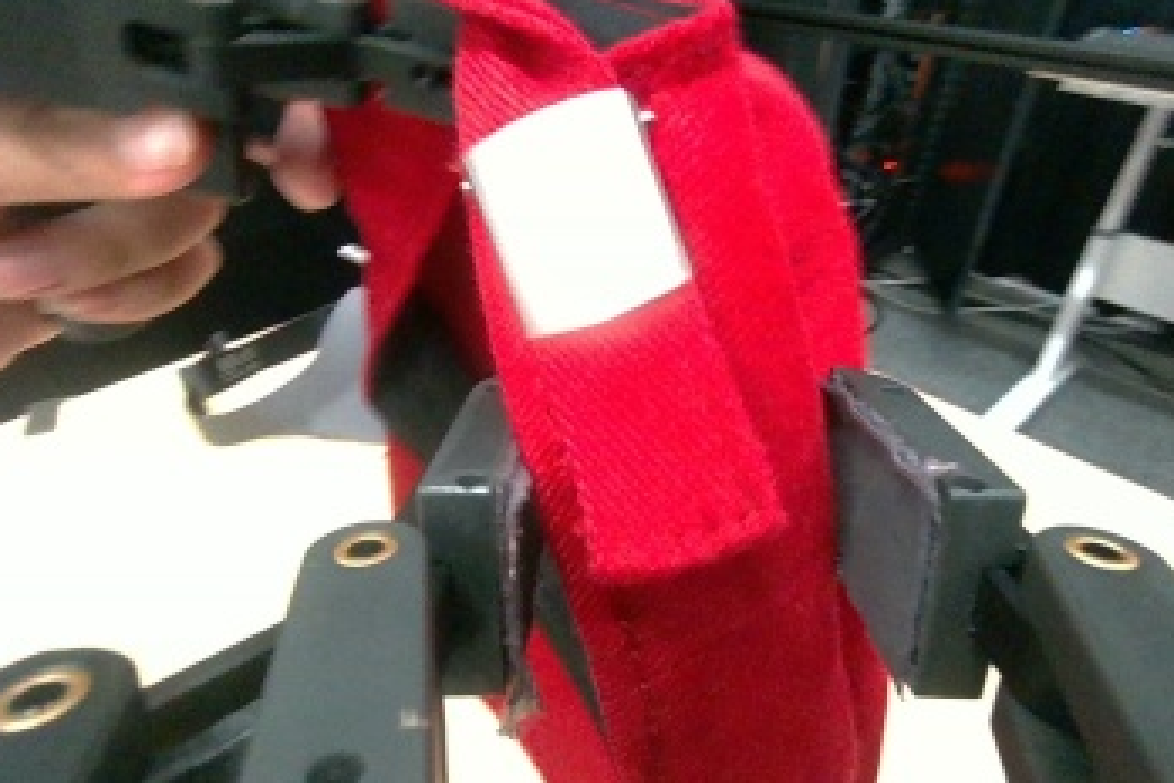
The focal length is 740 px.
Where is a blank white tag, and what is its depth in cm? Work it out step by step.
Location: (575, 207)
Edge pixels: (537, 113), (610, 320)
Size in pixels = √((610 − 537)² + (320 − 113)²) = 219 px
Real size ≈ 2.9 cm
Distance from the camera = focal length × real size / size in pixels = 740 × 2.9 / 219 = 9.8 cm
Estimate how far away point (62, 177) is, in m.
0.131
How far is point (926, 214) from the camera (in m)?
2.016
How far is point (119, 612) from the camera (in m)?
0.403
